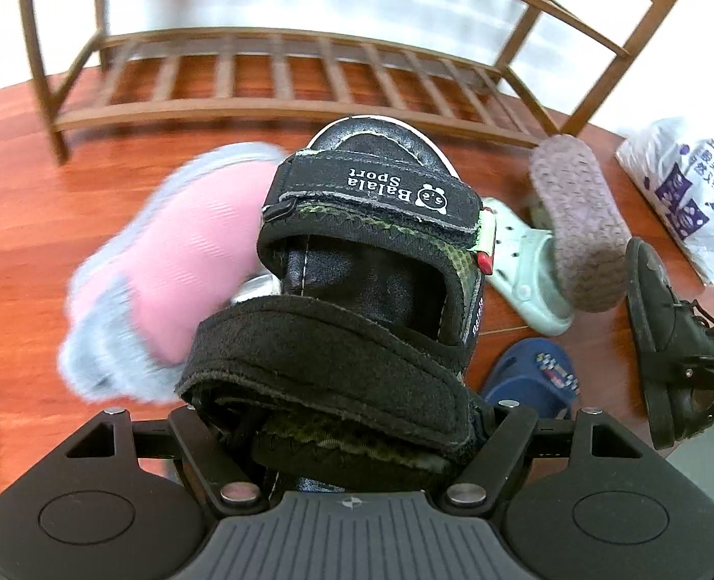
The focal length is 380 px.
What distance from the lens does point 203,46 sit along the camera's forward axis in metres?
0.456

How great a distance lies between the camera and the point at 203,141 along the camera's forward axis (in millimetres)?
387

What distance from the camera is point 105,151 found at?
13.62 inches

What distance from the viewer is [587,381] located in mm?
367

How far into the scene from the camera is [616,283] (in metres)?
0.315

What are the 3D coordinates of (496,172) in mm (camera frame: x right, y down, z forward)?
(198, -167, 504)

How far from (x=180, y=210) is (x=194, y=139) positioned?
250mm

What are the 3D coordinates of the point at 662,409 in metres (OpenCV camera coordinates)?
(0.195, 0.075, 0.179)

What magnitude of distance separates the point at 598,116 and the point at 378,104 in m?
0.639

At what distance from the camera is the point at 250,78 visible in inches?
18.52

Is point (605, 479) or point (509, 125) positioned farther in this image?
point (509, 125)

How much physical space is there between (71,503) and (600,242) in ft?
1.329

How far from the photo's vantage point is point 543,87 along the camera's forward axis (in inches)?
26.14

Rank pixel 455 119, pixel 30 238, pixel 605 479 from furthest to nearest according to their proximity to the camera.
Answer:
pixel 455 119
pixel 30 238
pixel 605 479

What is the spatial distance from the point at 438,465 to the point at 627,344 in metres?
0.487

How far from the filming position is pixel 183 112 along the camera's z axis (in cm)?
33.8

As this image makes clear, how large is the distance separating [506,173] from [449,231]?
47.8cm

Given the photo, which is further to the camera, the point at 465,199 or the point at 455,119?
the point at 455,119

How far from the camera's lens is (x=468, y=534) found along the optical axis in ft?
0.161

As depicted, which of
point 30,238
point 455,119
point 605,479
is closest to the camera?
point 605,479

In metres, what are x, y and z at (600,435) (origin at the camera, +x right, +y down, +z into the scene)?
(0.061, 0.036, 0.077)

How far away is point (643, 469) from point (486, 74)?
0.691 m

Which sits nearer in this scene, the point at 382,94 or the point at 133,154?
the point at 133,154
